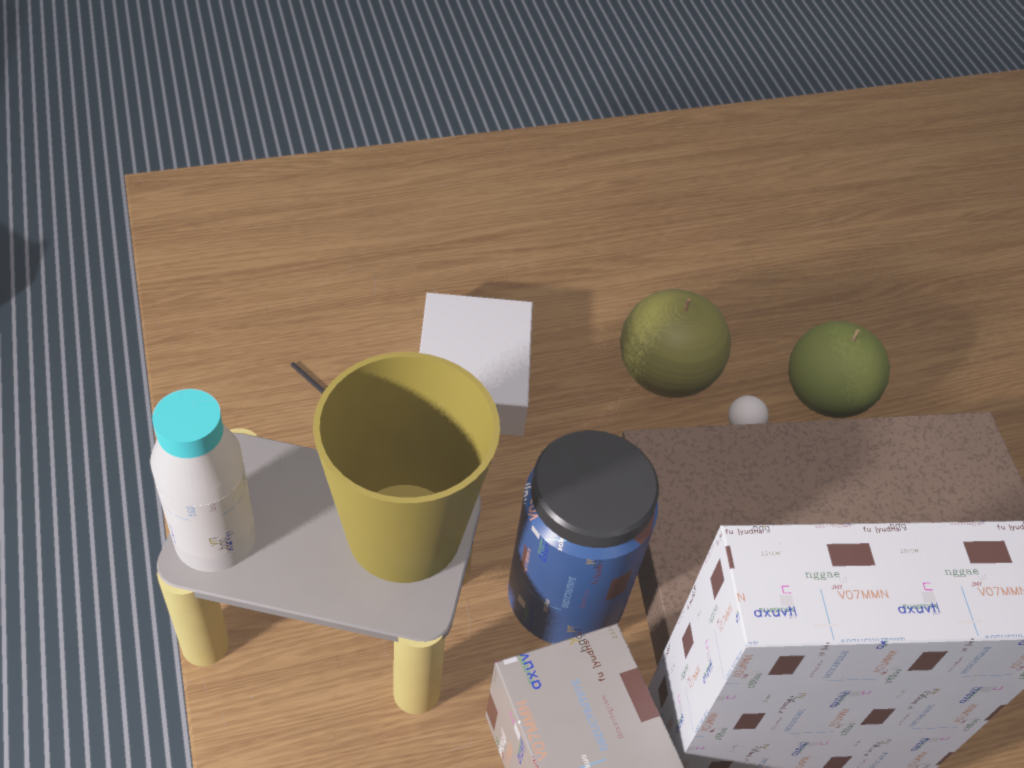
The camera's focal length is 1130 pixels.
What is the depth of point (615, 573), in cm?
60.7
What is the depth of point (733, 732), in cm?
55.3
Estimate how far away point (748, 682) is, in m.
0.504
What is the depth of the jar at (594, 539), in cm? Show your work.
True size ≈ 7.0 cm
Edge pixels: (518, 526), (645, 549)
Apparent size = √((645 − 518)² + (549 − 526)²) = 129 px
Depth = focal length × true size ÷ apparent size = 1130 × 7.0 ÷ 129 = 61.3 cm
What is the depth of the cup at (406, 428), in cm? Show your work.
True size ≈ 11.5 cm
Edge pixels: (382, 354), (450, 560)
Apparent size = √((450 − 382)² + (560 − 354)²) = 217 px
Depth = focal length × true size ÷ apparent size = 1130 × 11.5 ÷ 217 = 59.9 cm
